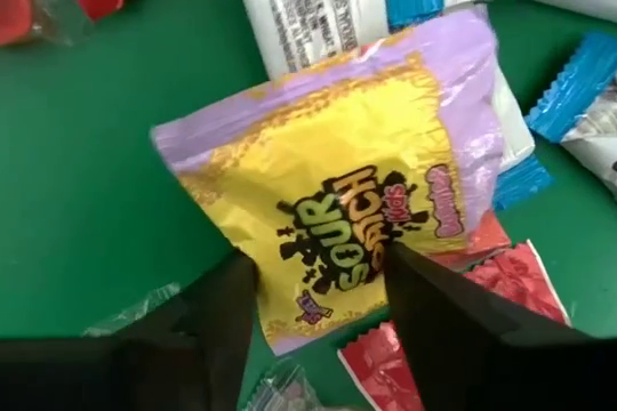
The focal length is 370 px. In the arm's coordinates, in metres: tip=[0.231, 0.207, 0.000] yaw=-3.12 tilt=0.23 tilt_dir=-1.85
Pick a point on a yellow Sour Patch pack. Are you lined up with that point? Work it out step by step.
Yellow Sour Patch pack: at (341, 206)
Where the gripper would land: (317, 268)
Offset right in the picture ≈ 0.002 m
Offset up in the picture ≈ 0.021 m
Picture right, in the arm's axes = (cos(yaw), sin(yaw)) = (cos(-3.12), sin(-3.12)) = (-1.000, -0.022)
Picture up, in the arm's axes = (-sin(yaw), cos(yaw)) = (0.022, -1.000)
Move = offset right × picture right + offset up × picture up = 0.002 × (-1.000, -0.022) + 0.021 × (0.022, -1.000) = (-0.002, -0.021) m
Goal = tip + move = (0.231, 0.207) + (-0.002, -0.021) = (0.229, 0.186) m
Distance to move = √((-0.002)² + (-0.021)²) = 0.021 m
Lined up (within 0.02 m)? 0.021 ≥ 0.02, so no
